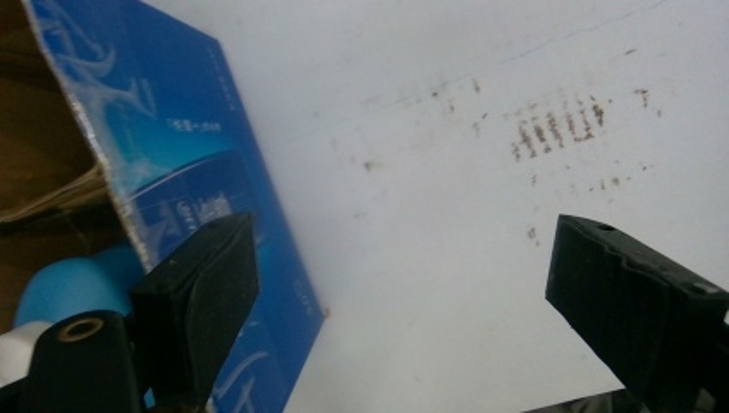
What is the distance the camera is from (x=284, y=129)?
0.988 ft

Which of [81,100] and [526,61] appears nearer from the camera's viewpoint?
[81,100]

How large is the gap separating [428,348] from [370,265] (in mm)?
92

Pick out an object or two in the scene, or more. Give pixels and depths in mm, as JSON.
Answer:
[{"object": "box wall", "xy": [189, 164], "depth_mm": 198}, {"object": "bottle", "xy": [64, 293], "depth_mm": 157}]

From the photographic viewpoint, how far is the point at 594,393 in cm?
32.8

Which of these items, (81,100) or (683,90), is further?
(683,90)

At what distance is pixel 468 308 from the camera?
321mm

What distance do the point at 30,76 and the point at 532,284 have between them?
1.265 feet

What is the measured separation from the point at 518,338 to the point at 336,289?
0.164m

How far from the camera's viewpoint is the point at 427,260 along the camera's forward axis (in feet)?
1.032

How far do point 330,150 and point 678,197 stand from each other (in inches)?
10.85

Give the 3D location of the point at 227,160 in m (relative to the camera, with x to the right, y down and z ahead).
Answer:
(-0.089, -0.030, 0.242)

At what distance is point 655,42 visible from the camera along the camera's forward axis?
26.9 centimetres

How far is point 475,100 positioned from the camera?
286 mm

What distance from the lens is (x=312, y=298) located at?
31.6 centimetres

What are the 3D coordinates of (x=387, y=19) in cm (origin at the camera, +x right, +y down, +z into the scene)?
(1.7, -14.1, 27.9)

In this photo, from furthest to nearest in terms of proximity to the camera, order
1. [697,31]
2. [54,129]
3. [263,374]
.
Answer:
[697,31]
[54,129]
[263,374]

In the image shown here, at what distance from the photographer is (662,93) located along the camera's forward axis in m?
0.275
